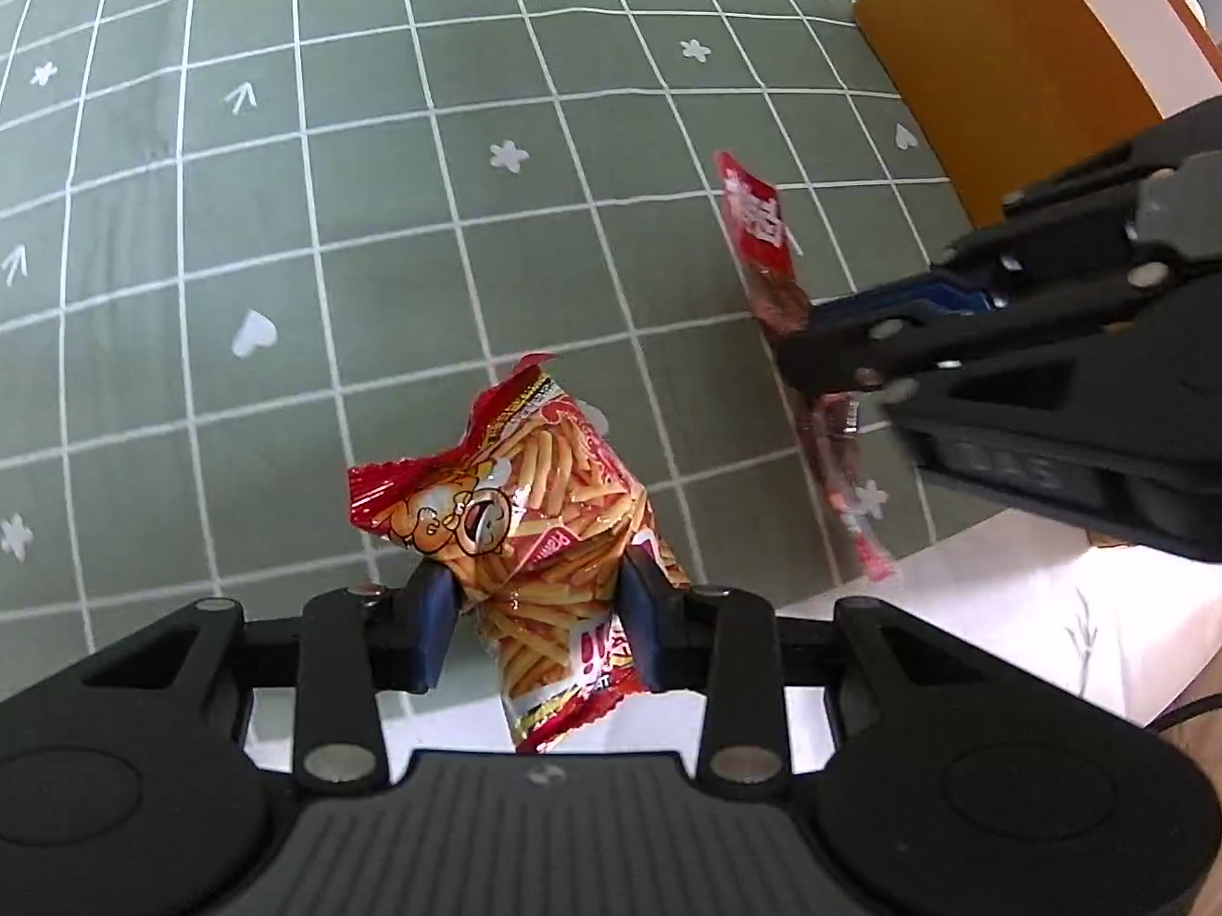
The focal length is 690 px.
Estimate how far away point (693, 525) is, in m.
0.204
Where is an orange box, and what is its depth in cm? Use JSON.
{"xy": [1033, 41], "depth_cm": 19.7}
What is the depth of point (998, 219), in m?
0.251
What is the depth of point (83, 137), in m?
0.210
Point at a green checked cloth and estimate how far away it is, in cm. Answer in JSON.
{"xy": [195, 187], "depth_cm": 21.1}
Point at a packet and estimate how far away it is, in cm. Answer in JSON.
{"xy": [534, 513], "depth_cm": 13.8}
